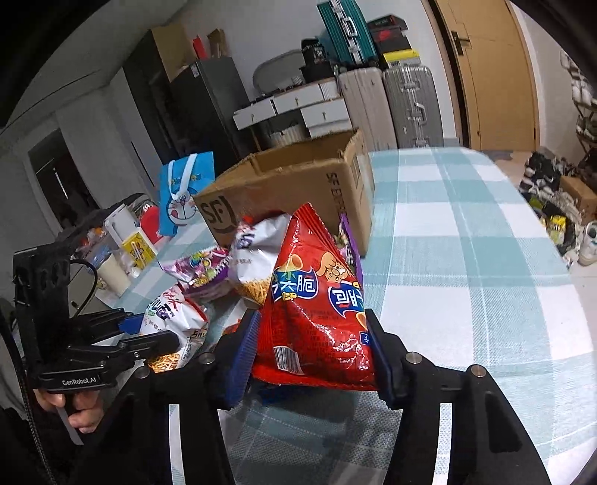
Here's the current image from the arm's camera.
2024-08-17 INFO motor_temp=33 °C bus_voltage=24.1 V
Farther one, the white bag at (175, 321) or the red chip bag at (317, 305)?
Answer:
the white bag
How long would a straight line from the checked tablecloth at (466, 262) to the white bag at (175, 321) be? I need it in cm.
Answer:
about 30.7 centimetres
Need the farther of pixel (267, 448) and pixel (399, 96) from the camera.
Answer:
pixel (399, 96)
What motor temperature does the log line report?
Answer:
The log line reports a motor temperature of 33 °C.
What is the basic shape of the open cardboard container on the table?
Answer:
A rectangular box
What distance separates the checked tablecloth at (466, 262) from the camera? I need it in cm.
Answer:
about 19.7 centimetres
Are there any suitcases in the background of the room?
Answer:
Yes, suitcases can be seen in the background.
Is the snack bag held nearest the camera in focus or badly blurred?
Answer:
It is in focus, with its printed design clearly visible.
